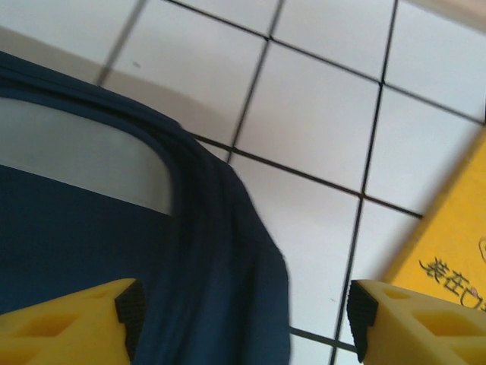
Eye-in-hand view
With the gripper as reference, the yellow picture book sits to the right.
The approach depth from the fingertips to the yellow picture book is about 8.7 centimeters.
